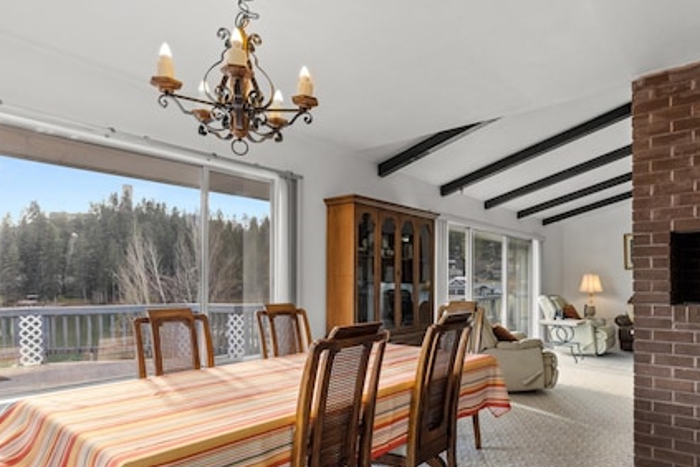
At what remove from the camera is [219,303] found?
3685mm

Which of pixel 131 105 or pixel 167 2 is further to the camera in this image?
pixel 131 105

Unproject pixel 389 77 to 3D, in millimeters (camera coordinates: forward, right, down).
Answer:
(2939, 243, -895)

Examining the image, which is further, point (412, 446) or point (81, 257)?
point (81, 257)

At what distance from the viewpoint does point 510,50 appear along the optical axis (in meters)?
2.54

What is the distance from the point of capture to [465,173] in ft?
18.2

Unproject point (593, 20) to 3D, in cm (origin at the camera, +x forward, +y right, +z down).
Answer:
(221, 110, -95)

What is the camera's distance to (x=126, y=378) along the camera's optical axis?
10.4 ft

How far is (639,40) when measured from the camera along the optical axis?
7.68 ft

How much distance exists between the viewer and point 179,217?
3.54 m

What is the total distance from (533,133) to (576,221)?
4.71m

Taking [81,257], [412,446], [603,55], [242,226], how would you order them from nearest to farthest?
[412,446]
[603,55]
[81,257]
[242,226]

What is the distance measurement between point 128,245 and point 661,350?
127 inches

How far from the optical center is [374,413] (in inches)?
74.1

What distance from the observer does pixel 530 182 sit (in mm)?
6174

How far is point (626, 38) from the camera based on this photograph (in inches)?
91.9

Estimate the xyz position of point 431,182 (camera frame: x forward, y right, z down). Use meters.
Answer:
(5.73, 0.96, -0.57)

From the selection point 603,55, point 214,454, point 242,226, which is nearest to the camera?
point 214,454

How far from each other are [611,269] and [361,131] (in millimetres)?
6079

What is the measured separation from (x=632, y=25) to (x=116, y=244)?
10.1 ft

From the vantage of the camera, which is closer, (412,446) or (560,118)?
(412,446)

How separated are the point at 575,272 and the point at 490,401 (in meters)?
6.60

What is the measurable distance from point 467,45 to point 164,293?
7.92ft
